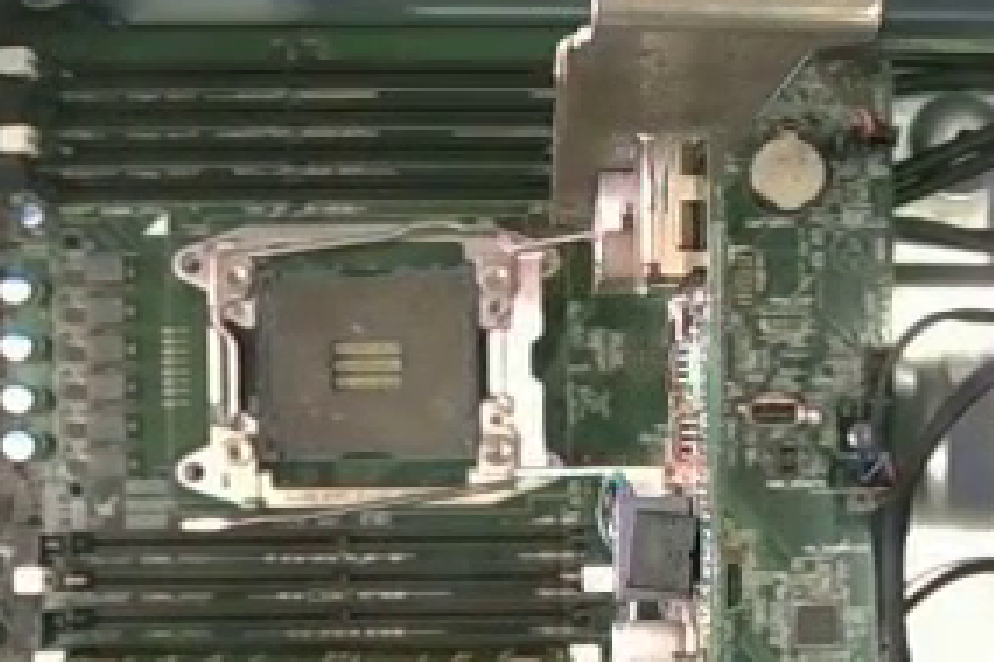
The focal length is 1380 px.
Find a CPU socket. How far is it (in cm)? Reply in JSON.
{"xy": [369, 348], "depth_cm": 37.0}
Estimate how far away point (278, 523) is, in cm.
37.1
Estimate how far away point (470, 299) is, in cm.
36.9
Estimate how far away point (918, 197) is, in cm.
38.7
